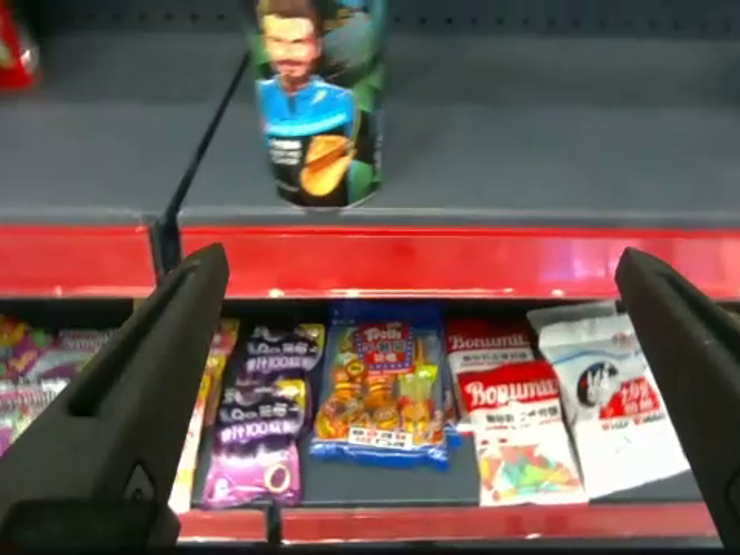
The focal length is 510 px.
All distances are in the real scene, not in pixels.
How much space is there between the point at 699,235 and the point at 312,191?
209 mm

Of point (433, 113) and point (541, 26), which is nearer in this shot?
point (433, 113)

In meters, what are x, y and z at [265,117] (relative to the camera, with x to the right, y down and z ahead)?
(-0.051, -0.078, 0.252)

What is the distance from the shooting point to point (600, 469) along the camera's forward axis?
568 mm

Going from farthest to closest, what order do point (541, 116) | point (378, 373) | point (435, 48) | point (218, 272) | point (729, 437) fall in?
1. point (378, 373)
2. point (435, 48)
3. point (541, 116)
4. point (218, 272)
5. point (729, 437)

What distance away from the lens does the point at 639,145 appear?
0.329 m

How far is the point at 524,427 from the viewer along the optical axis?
22.91 inches

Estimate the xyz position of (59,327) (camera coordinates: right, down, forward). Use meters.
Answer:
(-0.446, 0.073, 0.741)

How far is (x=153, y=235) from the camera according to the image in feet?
0.896

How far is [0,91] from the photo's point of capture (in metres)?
0.395

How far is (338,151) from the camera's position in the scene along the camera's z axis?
0.827 ft

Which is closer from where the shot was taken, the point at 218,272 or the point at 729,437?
the point at 729,437

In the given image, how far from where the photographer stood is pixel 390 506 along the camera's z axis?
548mm

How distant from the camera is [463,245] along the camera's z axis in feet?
0.875

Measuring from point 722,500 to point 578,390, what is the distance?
0.562 meters

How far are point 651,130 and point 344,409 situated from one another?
42.5 cm

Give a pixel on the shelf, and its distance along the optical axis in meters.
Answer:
(543, 147), 0.326 meters

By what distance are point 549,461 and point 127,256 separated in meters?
0.498
